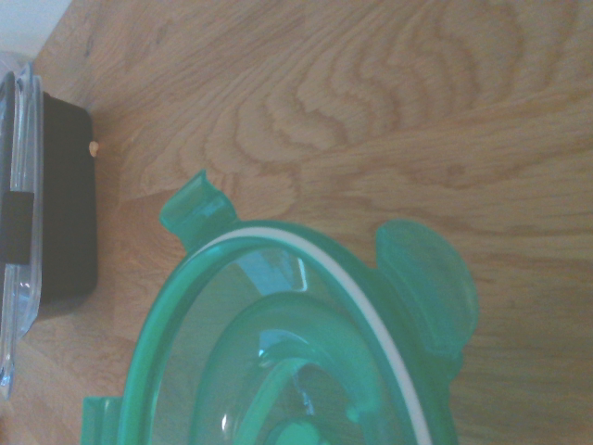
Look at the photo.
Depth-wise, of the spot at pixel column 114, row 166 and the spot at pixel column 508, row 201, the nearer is the spot at pixel column 508, row 201.
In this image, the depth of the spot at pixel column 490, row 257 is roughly 13.8 centimeters.
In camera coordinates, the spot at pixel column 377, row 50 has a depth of 17.2 centimeters.
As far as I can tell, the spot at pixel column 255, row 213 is 22.8 centimeters from the camera.
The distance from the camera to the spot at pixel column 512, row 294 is 13.3 centimeters.
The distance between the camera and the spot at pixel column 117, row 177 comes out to 37.2 centimeters.
